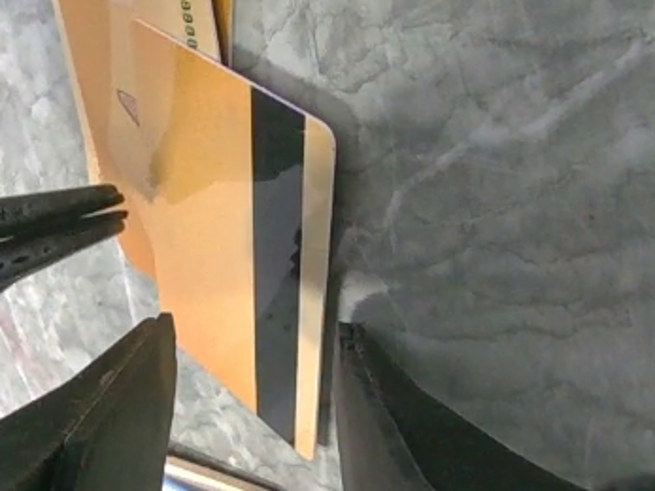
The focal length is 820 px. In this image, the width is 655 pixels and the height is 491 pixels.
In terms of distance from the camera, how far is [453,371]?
0.444 ft

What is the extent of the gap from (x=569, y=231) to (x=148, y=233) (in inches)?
4.34

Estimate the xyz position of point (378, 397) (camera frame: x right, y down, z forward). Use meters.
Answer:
(0.006, 0.019, 0.104)

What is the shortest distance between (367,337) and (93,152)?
97 millimetres

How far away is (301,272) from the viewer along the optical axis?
14.9 centimetres

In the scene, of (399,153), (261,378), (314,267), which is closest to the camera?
(399,153)

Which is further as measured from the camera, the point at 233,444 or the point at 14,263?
the point at 233,444

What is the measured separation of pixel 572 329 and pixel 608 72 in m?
0.037

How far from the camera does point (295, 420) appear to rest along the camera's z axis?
0.583ft

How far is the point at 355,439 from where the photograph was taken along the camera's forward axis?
11.0cm

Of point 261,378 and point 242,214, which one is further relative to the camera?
point 261,378

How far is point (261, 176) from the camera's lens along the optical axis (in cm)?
14.4

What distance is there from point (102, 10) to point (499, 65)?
0.299 feet

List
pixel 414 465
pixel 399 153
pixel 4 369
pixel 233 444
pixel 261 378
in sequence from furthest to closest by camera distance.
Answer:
pixel 4 369 → pixel 233 444 → pixel 261 378 → pixel 399 153 → pixel 414 465

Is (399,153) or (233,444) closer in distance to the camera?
(399,153)

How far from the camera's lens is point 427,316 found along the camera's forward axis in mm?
134

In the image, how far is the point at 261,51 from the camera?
0.440 ft

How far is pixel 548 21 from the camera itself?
9.4cm

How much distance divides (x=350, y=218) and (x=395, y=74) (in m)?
0.030

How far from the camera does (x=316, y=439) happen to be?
0.580 ft

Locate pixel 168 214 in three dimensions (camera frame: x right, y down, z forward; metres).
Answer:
(-0.035, -0.007, 0.177)

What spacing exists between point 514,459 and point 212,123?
0.086 m

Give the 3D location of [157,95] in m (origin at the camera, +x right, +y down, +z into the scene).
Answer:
(-0.033, -0.029, 0.158)
